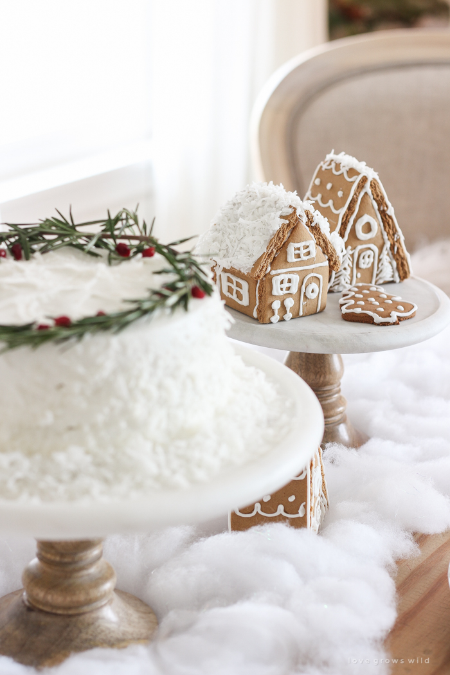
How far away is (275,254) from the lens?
844 millimetres

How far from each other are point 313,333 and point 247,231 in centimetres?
15

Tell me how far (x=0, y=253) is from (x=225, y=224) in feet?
1.07

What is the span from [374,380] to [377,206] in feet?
0.97

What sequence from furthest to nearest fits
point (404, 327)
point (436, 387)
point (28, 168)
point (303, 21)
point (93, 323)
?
point (303, 21)
point (28, 168)
point (436, 387)
point (404, 327)
point (93, 323)

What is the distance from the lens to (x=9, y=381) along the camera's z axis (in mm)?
519

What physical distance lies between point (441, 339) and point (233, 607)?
76 cm

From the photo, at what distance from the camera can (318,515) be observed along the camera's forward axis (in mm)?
793

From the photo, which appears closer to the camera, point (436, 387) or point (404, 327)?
point (404, 327)

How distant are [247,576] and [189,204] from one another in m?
1.57

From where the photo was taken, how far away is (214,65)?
6.88 feet

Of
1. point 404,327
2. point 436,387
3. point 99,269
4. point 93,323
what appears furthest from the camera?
point 436,387

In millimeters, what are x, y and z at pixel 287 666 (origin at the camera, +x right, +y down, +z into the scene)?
(52, 273, 594)

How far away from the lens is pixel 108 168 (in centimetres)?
191

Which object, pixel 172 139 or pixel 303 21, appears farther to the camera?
pixel 303 21

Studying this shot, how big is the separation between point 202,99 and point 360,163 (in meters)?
1.18

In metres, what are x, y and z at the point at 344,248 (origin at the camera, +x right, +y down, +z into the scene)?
(0.16, -0.12, 0.97)

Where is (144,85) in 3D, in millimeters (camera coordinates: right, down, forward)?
(-227, -711, 2018)

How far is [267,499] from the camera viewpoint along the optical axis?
768 millimetres

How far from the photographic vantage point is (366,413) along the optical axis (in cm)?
106

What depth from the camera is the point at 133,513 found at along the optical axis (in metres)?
0.47

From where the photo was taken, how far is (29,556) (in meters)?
0.75

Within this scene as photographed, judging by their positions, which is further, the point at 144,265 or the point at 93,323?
the point at 144,265
